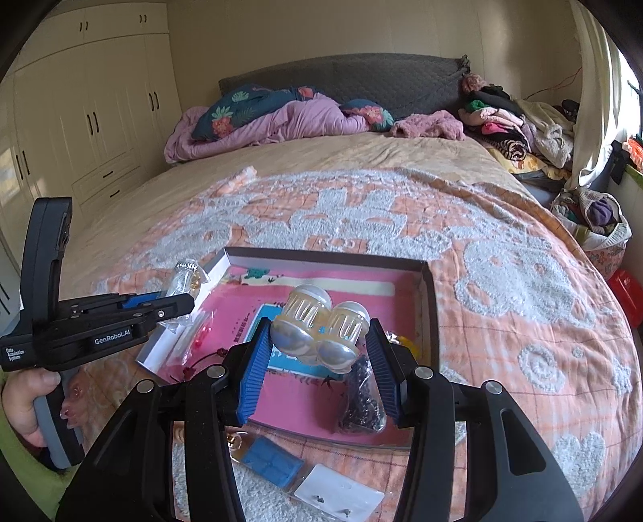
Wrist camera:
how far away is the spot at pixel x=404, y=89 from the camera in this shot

Somewhere near 144.1 cm.

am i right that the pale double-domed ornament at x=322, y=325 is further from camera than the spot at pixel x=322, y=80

no

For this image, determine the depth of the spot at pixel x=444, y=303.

Looks like 28.2 cm.

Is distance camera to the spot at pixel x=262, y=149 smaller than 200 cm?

yes

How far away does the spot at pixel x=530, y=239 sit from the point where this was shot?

About 35.9 cm from the camera.

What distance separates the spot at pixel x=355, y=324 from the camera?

Roughly 10.7 cm.

